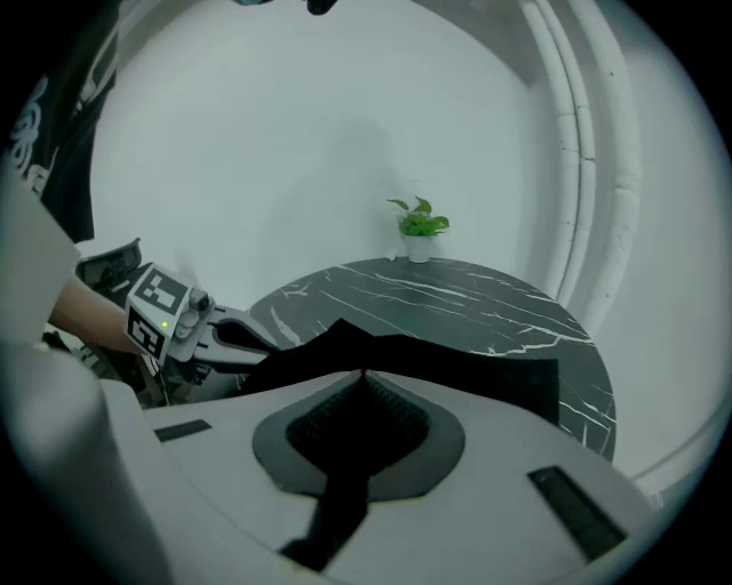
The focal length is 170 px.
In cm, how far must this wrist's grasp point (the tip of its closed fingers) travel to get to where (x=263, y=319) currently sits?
32.5

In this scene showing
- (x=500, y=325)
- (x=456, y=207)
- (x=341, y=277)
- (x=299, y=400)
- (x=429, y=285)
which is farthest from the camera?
(x=456, y=207)

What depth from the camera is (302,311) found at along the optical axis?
1.215ft

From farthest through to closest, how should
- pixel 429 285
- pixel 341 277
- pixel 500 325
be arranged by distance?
1. pixel 341 277
2. pixel 429 285
3. pixel 500 325

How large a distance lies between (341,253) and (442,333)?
520mm

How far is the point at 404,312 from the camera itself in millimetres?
348

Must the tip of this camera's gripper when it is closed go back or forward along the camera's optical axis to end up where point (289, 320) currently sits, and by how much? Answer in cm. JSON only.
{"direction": "forward", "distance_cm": 23.5}

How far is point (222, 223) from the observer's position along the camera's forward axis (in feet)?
1.843

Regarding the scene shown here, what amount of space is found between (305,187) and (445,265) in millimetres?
577

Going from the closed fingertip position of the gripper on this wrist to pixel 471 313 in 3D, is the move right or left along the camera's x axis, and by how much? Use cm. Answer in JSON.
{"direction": "right", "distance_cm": 23.0}

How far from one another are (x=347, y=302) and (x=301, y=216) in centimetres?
43.1

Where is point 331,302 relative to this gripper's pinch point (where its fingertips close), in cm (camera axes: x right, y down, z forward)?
(-7.2, -2.5, 29.1)

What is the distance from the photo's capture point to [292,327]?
0.321 meters

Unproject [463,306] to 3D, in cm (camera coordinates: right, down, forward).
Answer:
(21.8, 3.7, 35.0)

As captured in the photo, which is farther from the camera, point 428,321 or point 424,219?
point 424,219

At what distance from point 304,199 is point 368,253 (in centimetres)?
32.4

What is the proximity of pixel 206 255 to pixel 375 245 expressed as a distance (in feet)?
2.478

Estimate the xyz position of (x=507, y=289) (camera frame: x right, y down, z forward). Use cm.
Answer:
(39.4, -0.2, 40.0)

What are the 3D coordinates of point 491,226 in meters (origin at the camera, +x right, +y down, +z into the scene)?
(0.537, -0.270, 0.616)

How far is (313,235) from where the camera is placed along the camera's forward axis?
65.2cm

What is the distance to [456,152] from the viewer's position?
498 millimetres

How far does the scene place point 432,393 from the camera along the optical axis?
0.080 m

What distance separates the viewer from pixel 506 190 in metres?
0.540

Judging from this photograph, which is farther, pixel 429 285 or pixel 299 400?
pixel 429 285

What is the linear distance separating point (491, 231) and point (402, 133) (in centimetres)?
53.1

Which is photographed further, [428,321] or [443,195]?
[443,195]

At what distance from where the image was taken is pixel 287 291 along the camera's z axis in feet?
1.501
